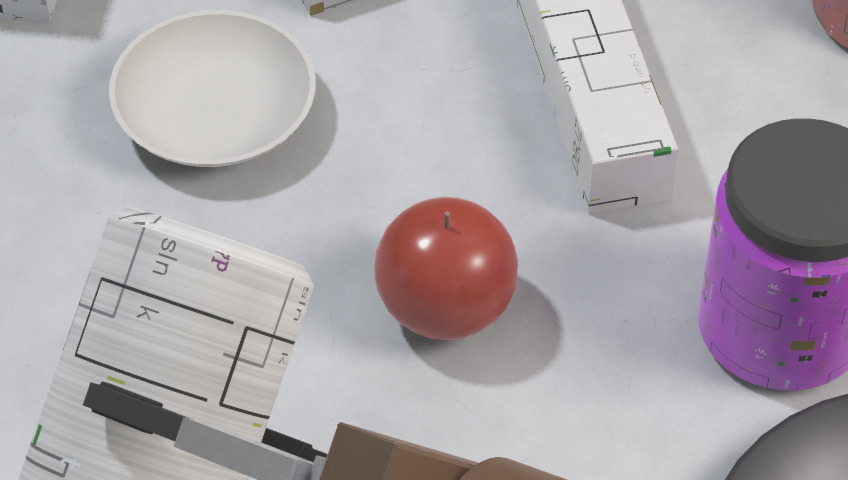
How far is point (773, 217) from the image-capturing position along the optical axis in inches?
41.81

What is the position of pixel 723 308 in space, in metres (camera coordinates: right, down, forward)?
(0.139, 0.032, 1.116)

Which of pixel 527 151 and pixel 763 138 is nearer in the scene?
pixel 763 138

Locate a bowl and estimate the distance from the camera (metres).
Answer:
(212, 88), 1.256 metres

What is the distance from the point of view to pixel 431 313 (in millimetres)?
1122

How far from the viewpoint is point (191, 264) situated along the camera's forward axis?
905mm

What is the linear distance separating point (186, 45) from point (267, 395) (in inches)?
14.89

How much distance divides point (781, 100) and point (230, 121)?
28.8 cm

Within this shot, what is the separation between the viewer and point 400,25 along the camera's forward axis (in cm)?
128.9

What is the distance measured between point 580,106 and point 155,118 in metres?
0.221

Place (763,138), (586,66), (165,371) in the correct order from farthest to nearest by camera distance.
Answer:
1. (586,66)
2. (763,138)
3. (165,371)

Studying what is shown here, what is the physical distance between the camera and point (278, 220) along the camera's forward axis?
1206 millimetres

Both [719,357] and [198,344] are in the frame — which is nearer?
[198,344]

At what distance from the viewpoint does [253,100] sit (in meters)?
1.250

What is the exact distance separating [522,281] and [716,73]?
0.572 feet

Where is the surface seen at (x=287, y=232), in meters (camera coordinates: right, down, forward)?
(-0.068, -0.004, 1.202)

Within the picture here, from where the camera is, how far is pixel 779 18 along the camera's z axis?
1.294 meters

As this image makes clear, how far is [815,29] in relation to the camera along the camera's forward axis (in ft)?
4.228
